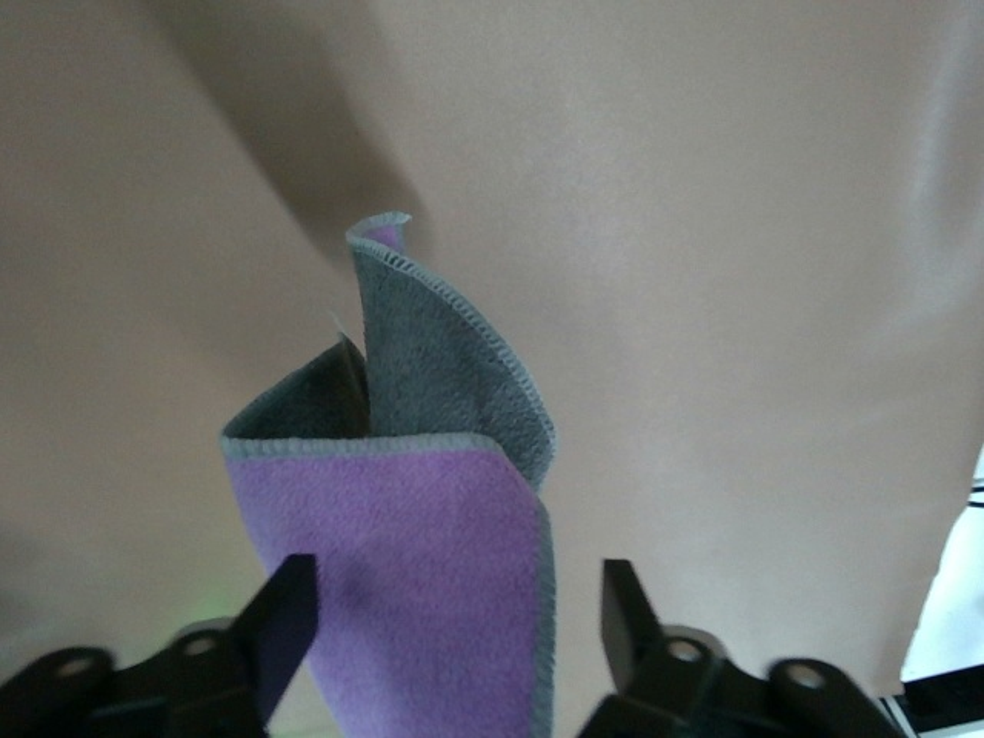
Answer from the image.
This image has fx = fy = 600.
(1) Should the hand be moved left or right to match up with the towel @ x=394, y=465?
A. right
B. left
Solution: B
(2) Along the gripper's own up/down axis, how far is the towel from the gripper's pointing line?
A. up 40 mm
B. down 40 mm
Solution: A
